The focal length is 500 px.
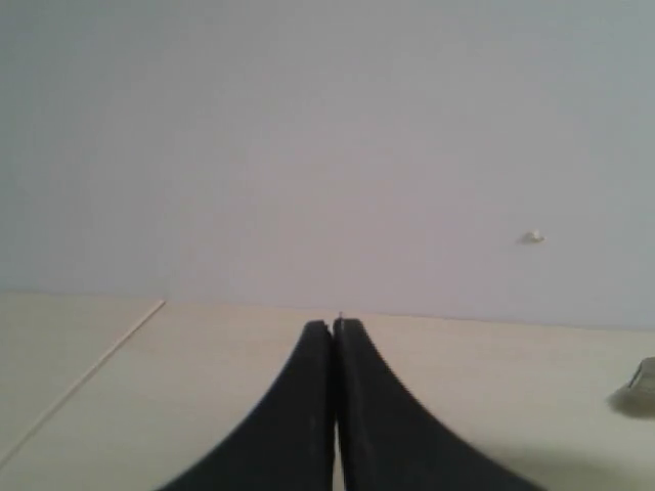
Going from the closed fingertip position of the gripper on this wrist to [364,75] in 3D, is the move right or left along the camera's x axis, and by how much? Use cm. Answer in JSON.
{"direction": "right", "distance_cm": 4.4}

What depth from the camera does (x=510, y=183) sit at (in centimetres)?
61.8

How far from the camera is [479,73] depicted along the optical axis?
0.576 meters

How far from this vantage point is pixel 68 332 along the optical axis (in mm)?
673

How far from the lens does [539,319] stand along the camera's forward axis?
679 millimetres

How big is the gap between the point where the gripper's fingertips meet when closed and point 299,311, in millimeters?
617

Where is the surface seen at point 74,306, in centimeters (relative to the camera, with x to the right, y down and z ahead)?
(-37.2, 12.3, 75.1)

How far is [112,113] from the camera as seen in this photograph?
658mm

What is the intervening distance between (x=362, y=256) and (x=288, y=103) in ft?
0.734

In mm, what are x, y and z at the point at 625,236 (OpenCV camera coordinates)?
(366, 17, 622)

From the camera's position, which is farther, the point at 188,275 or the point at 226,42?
the point at 188,275

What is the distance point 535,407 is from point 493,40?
1.287 feet

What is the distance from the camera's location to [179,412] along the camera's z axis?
20.03 inches

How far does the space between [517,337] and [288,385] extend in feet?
2.091

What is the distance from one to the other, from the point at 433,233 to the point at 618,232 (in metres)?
0.220

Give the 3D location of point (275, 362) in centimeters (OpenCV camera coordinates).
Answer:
(-5.9, 16.5, 59.5)

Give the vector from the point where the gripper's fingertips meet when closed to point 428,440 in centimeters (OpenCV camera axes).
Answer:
(1.2, -0.2, -5.0)

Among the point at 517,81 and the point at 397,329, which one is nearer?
the point at 517,81

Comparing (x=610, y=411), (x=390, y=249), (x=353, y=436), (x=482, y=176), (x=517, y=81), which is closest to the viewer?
(x=353, y=436)

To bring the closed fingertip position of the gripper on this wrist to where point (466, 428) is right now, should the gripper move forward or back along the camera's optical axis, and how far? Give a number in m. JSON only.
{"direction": "forward", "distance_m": 0.364}

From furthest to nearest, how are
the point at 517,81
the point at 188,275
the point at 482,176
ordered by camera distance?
the point at 188,275
the point at 482,176
the point at 517,81

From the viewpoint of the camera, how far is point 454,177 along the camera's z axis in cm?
62.5

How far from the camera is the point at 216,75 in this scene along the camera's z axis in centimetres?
62.0

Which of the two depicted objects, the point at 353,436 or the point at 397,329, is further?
the point at 397,329

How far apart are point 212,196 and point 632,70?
1.708 ft

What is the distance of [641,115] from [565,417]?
34.1 centimetres

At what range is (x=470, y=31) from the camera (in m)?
0.561
